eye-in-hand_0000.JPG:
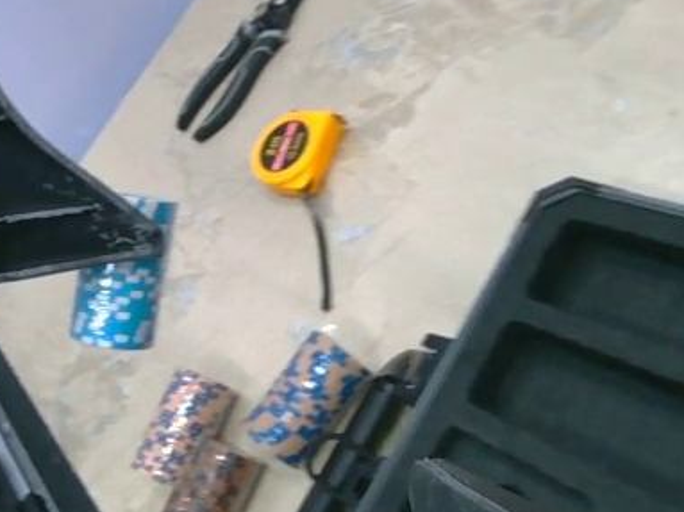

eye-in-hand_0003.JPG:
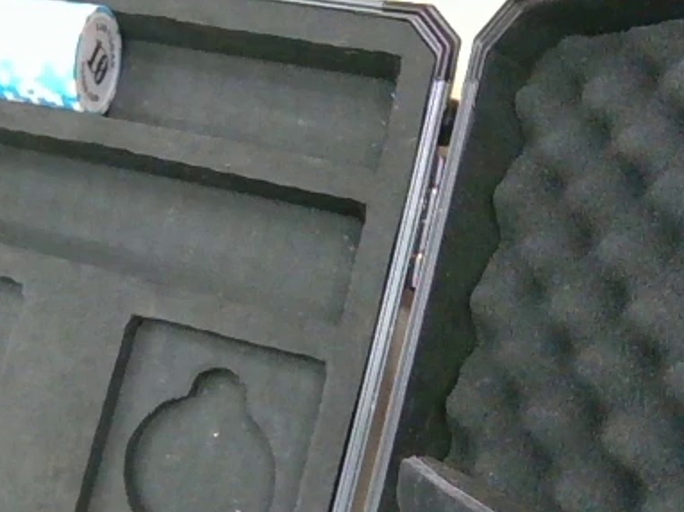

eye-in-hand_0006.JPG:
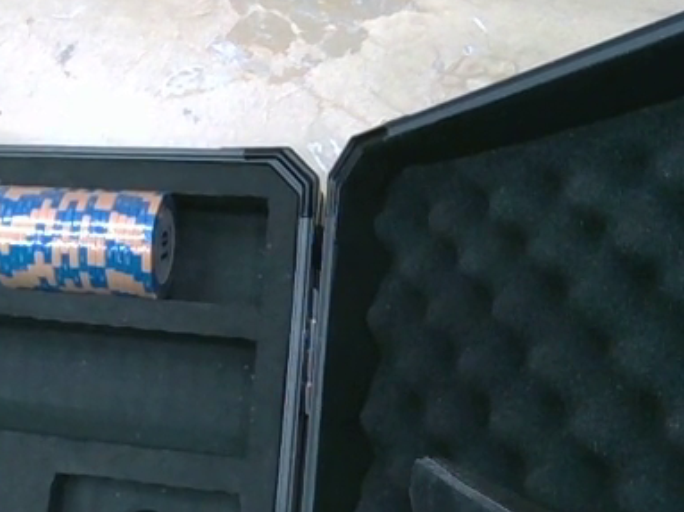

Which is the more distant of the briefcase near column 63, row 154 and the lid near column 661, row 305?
the briefcase
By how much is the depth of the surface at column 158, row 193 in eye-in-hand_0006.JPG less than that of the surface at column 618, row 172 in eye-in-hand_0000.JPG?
5.7 inches
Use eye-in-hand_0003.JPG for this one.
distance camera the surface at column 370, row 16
10.4 inches
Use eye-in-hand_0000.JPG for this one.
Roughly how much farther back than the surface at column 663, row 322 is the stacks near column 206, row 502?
3.0 inches
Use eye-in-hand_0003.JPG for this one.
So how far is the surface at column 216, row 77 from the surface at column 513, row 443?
6.4 inches
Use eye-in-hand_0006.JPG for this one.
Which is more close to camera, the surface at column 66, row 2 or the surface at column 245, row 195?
the surface at column 245, row 195
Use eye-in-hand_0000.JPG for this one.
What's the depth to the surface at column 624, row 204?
13.8 inches
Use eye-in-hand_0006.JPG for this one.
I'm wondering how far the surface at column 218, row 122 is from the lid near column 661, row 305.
8.1 inches
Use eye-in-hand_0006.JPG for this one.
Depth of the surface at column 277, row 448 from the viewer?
10.1 inches
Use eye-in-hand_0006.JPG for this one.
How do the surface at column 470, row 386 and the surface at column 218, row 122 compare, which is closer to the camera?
the surface at column 470, row 386
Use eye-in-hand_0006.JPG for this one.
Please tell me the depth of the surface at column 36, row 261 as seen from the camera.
10.3 inches
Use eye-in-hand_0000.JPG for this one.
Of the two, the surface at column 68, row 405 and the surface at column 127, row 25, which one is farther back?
the surface at column 127, row 25
